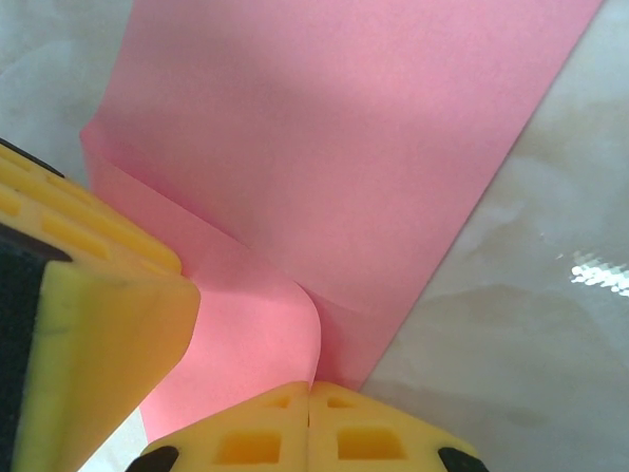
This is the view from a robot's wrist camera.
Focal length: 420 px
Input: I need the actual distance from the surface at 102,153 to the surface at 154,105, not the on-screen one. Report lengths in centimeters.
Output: 2.1 cm
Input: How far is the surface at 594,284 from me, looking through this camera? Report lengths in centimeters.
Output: 7.3 cm
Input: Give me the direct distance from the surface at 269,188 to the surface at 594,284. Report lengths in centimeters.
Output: 6.6 cm
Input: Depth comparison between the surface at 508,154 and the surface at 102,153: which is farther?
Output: The surface at 102,153
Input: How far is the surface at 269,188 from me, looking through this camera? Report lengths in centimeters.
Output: 9.3 cm
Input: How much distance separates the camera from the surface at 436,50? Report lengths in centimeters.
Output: 8.0 cm
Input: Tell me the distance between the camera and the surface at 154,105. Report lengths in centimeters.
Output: 10.3 cm
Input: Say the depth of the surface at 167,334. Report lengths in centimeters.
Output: 7.7 cm
